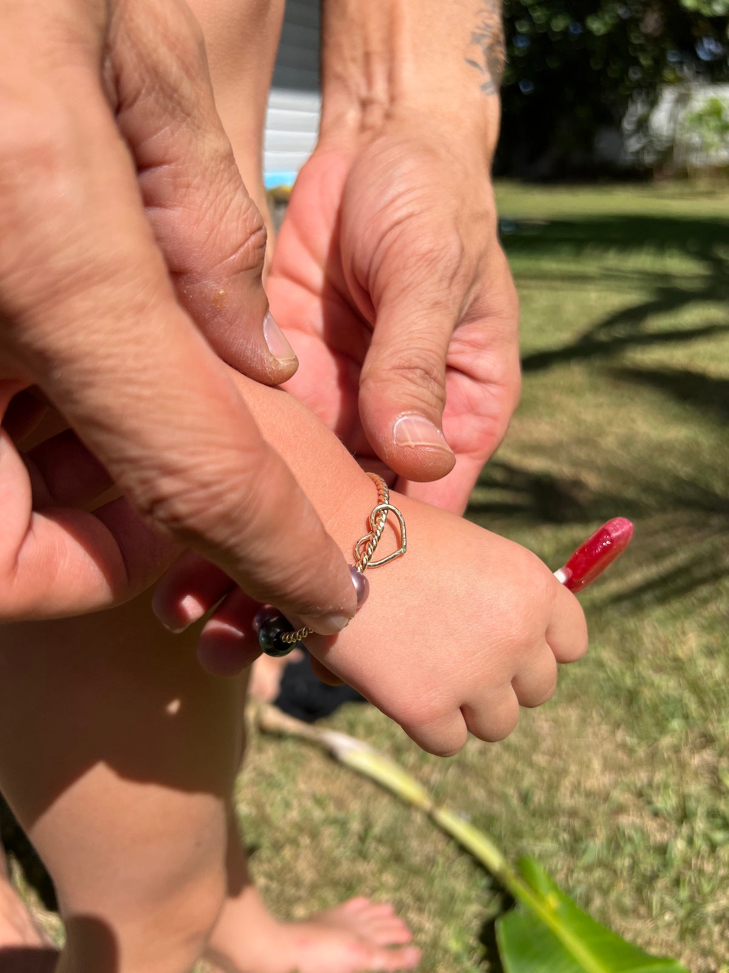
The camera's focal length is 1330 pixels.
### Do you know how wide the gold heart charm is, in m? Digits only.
0.013

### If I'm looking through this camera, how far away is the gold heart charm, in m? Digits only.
0.284

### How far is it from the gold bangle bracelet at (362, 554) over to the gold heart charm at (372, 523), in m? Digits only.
0.008

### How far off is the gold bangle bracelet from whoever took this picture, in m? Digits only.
0.280

